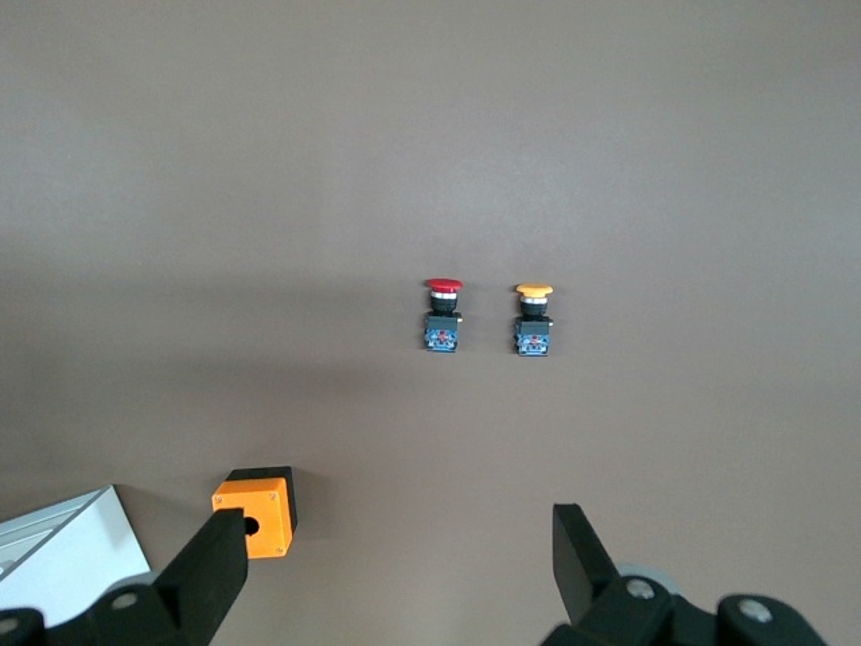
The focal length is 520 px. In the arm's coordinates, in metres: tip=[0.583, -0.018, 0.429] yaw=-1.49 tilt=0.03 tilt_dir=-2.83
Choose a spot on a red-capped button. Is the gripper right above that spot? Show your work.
Red-capped button: pixel (447, 285)
Spot straight below the gripper: (417, 322)
Error right in the picture ≈ 0.033 m
Error up in the picture ≈ 0.044 m
Picture right, in the arm's axes = (cos(yaw), sin(yaw)) = (cos(-1.49), sin(-1.49)) = (0.081, -0.997)
Picture up, in the arm's axes = (-sin(yaw), cos(yaw)) = (0.997, 0.081)
Move = error right × picture right + error up × picture up = 0.033 × (0.081, -0.997) + 0.044 × (0.997, 0.081) = (0.047, -0.029) m
Goal = tip + move = (0.583, -0.018) + (0.047, -0.029) = (0.630, -0.047) m
Length of the move = √(0.047² + (-0.029)²) = 0.055 m
Lined up (within 0.02 m)? 0.055 ≥ 0.02, so no
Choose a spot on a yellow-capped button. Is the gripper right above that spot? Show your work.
Yellow-capped button: pixel (533, 290)
Spot straight below the gripper: (417, 322)
Error right in the picture ≈ 0.125 m
Error up in the picture ≈ 0.037 m
Picture right, in the arm's axes = (cos(yaw), sin(yaw)) = (cos(-1.49), sin(-1.49)) = (0.081, -0.997)
Picture up, in the arm's axes = (-sin(yaw), cos(yaw)) = (0.997, 0.081)
Move = error right × picture right + error up × picture up = 0.125 × (0.081, -0.997) + 0.037 × (0.997, 0.081) = (0.047, -0.122) m
Goal = tip + move = (0.583, -0.018) + (0.047, -0.122) = (0.630, -0.140) m
Length of the move = √(0.047² + (-0.122)²) = 0.131 m
Lined up (within 0.02 m)? 0.131 ≥ 0.02, so no
